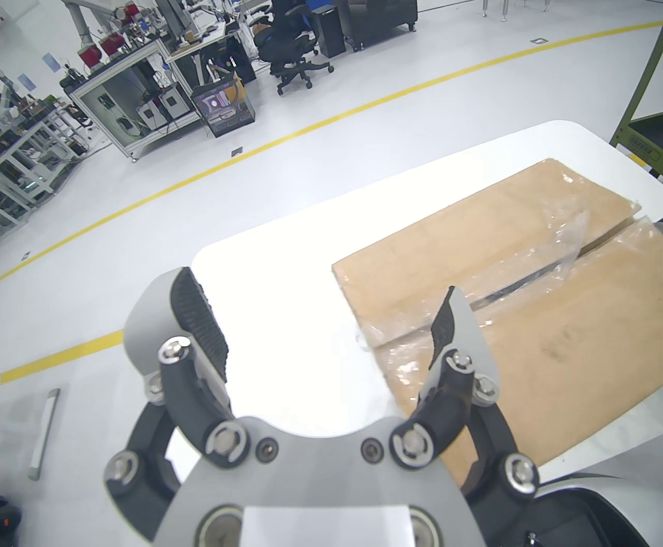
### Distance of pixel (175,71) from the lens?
2.24m

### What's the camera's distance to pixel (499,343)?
0.20m

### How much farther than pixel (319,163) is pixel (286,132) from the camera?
0.37m

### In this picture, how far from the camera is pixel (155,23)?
2.09m

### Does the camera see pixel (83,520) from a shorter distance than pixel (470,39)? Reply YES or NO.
YES

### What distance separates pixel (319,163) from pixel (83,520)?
2.26m

